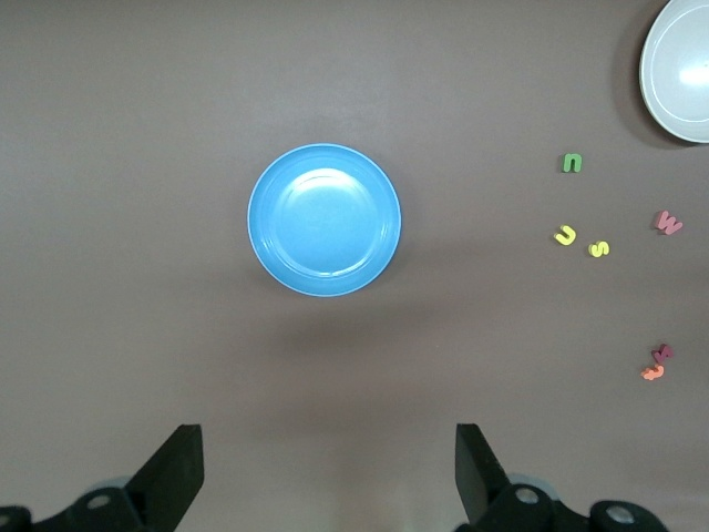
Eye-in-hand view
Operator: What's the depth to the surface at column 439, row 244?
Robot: The camera is 59.1 centimeters from the surface at column 439, row 244.
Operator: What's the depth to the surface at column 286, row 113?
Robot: The camera is 54.8 centimeters from the surface at column 286, row 113.
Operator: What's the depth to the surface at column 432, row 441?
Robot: The camera is 65.7 centimeters from the surface at column 432, row 441.
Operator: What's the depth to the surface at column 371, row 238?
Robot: The camera is 57.8 centimeters from the surface at column 371, row 238.
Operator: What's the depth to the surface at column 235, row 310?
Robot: The camera is 60.1 centimeters from the surface at column 235, row 310.
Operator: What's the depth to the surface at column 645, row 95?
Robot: The camera is 54.1 centimeters from the surface at column 645, row 95.
